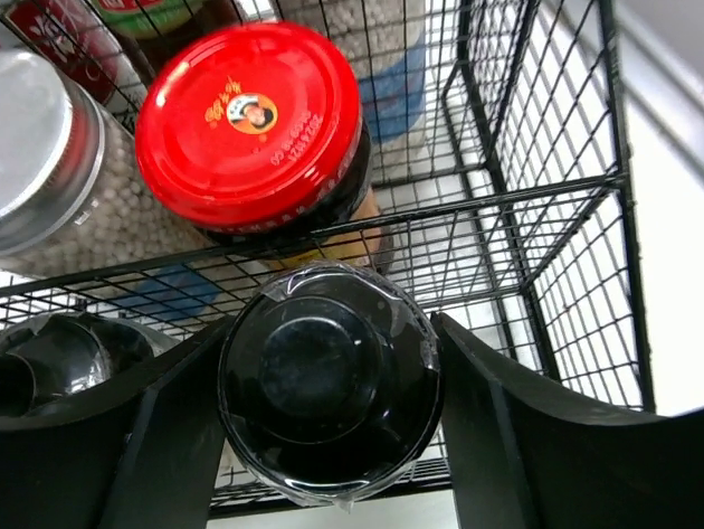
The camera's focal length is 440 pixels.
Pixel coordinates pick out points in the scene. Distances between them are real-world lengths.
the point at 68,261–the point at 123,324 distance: 0.031 meters
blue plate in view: no
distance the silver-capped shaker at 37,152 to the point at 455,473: 0.135 meters
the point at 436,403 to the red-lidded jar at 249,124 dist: 0.086 meters
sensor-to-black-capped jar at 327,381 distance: 0.103 meters
